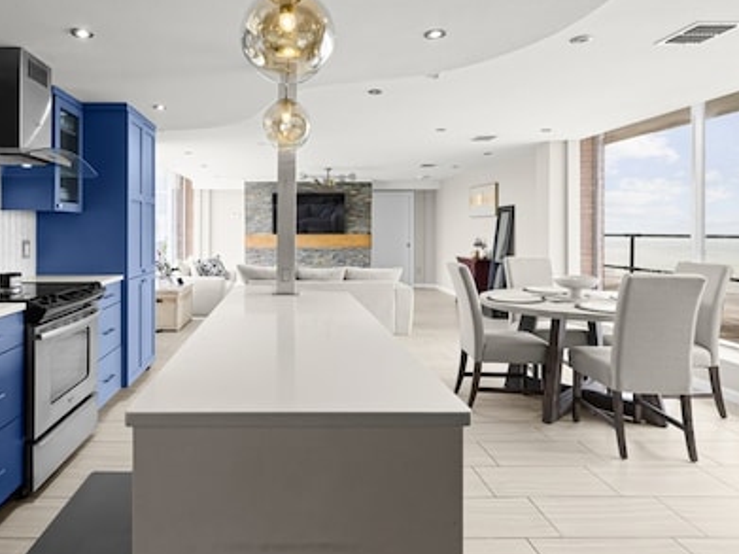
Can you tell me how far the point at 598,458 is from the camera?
357 cm

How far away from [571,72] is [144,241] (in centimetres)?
352

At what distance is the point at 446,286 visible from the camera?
1275 cm

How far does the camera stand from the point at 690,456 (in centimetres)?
358

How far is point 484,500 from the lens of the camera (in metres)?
2.98

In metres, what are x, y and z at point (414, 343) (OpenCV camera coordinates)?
(0.47, 0.71, 6.74)

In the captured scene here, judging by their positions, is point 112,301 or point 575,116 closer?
point 112,301

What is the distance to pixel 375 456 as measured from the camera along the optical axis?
1.16 metres

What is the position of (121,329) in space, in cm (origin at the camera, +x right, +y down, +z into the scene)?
(-187, 40, 432)

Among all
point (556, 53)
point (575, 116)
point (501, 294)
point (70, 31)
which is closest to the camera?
point (70, 31)

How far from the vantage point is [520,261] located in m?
5.65

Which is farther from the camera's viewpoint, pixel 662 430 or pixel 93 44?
pixel 662 430

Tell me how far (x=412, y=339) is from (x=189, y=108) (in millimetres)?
3731

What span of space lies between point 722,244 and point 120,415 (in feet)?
17.3

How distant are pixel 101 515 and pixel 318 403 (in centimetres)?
191

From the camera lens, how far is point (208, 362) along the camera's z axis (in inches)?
57.3

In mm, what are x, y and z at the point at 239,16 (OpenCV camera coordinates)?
(-591, -1182, 2571)

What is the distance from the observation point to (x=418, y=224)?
13.7m

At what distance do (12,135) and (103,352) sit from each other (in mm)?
1597

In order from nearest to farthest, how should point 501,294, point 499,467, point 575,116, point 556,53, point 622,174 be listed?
1. point 499,467
2. point 556,53
3. point 501,294
4. point 575,116
5. point 622,174

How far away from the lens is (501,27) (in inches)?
113

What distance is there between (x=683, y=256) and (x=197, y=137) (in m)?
5.35

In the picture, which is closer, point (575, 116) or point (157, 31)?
point (157, 31)
